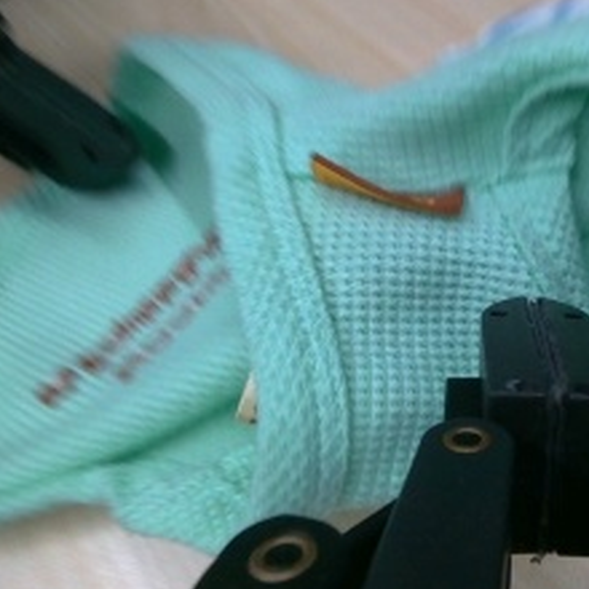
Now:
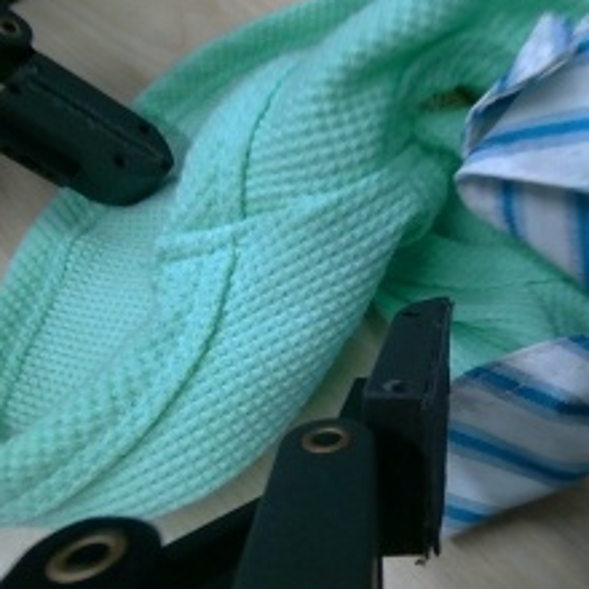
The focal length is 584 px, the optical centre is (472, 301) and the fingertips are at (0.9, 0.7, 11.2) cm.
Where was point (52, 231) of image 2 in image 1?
[16, 213]
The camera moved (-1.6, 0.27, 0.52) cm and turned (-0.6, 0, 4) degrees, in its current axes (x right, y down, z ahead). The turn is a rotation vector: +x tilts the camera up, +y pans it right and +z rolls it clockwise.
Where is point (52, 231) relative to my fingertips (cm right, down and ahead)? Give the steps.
In image 1: (16, 213)
Lens distortion: small
Without the rotation = (16, 213) rotated by (0.6, 0, -4) degrees = (10, 239)
Shift in x = 10 − 52 = -42 px
Pixels from centre = 10 − 472 = -462 px
Depth = (focal length × move right − pixels from centre × move ahead) ÷ shift = (584 × (-1.6) − (-462) × 0.52) ÷ (-42) = (-934.4 − (-240.24)) ÷ (-42) = -694.16 ÷ (-42) = 16.5 cm
Right of the camera = (x − centre x) × depth ÷ focal length = (52 − 472) × 16.5 ÷ 584 = -11.9 cm
Down from the camera = (y − centre y) × depth ÷ focal length = (231 − 301) × 16.5 ÷ 584 = -2.0 cm
Offset = (right, down, depth) − fingertips = (-11.9, -2.0, 16.5) − (0.9, 0.7, 11.2) = (-12.8, -2.7, 5.3) cm
Between the fingers? no
